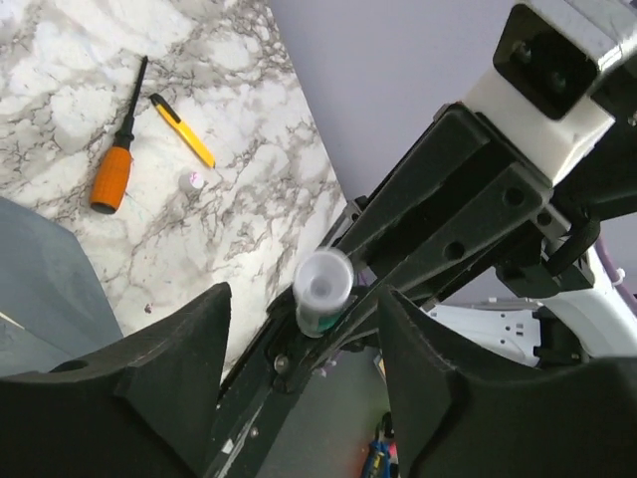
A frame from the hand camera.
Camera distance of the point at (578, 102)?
about 151 mm
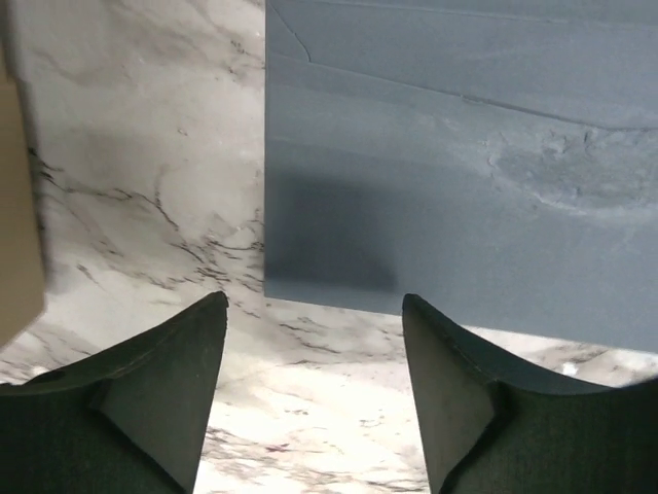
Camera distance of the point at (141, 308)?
about 191 mm
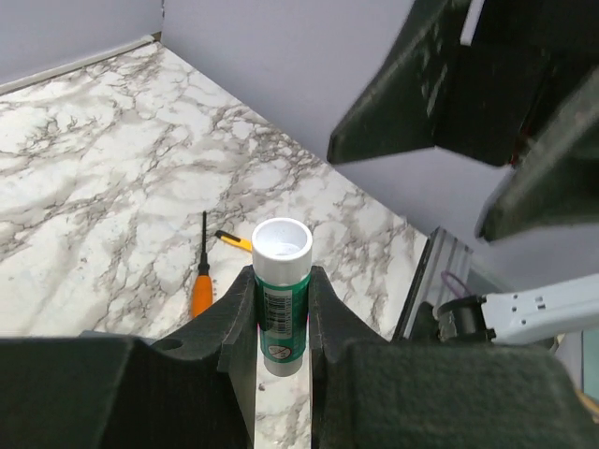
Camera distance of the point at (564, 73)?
about 155 mm
